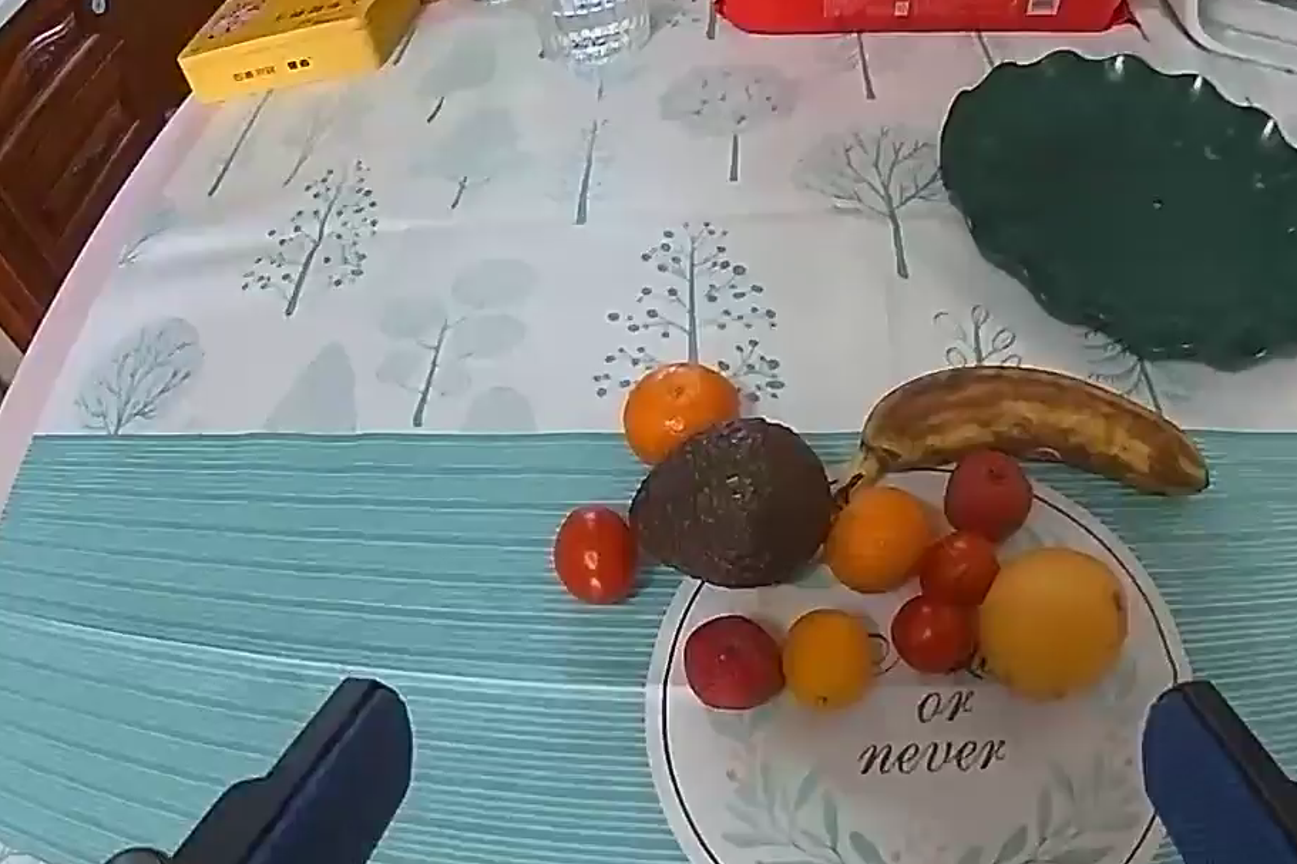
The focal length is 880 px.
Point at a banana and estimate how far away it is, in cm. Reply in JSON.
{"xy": [1037, 427], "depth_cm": 33.6}
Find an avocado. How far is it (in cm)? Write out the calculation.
Pixel: (733, 503)
Edges: (655, 464), (825, 541)
Apparent span = sqrt((825 - 655)^2 + (541 - 464)^2) = 187 px
Physical span ≈ 6.5 cm
Depth = focal length * physical span / apparent span = 880 * 6.5 / 187 = 30.6 cm
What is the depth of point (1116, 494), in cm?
34.9
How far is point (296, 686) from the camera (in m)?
0.311
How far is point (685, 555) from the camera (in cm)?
30.5
